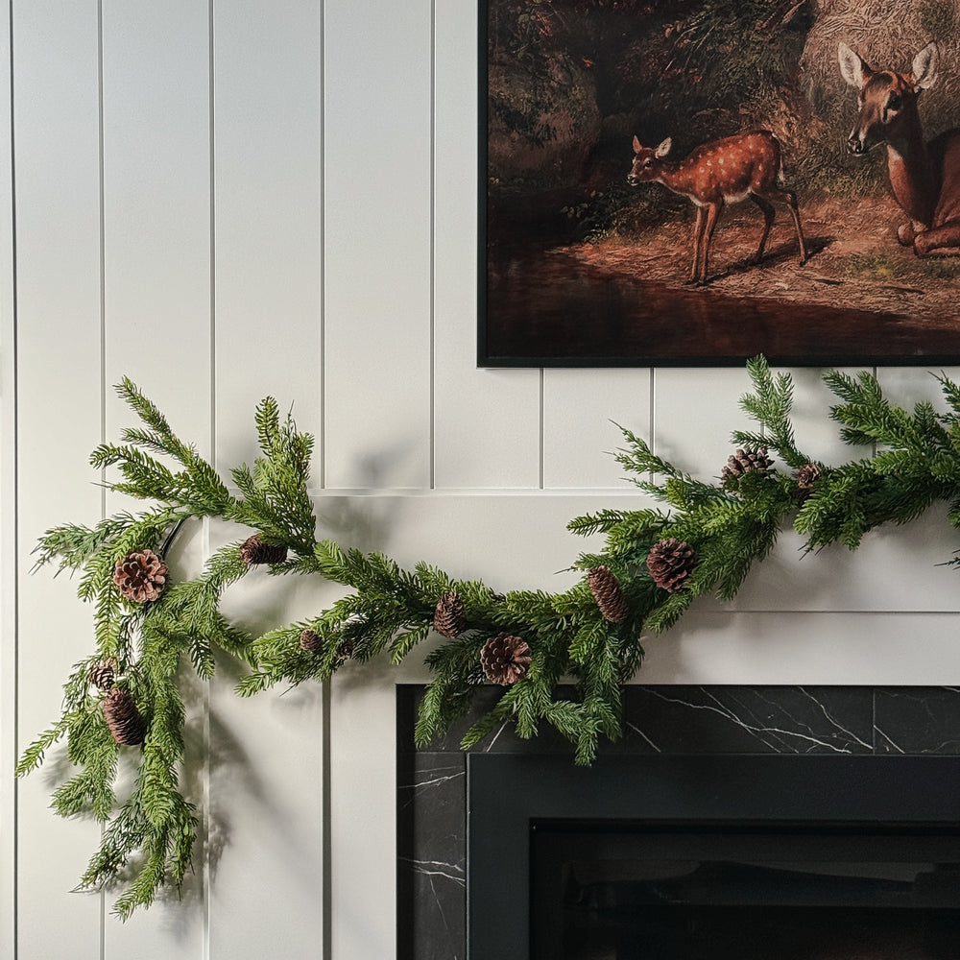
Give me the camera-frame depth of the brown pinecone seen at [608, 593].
1.61 m
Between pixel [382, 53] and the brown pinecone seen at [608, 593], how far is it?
0.78 m
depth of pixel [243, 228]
1.75 m
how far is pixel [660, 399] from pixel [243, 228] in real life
0.61 m
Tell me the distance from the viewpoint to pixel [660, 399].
1.74 m
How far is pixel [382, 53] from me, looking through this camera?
1.74 m
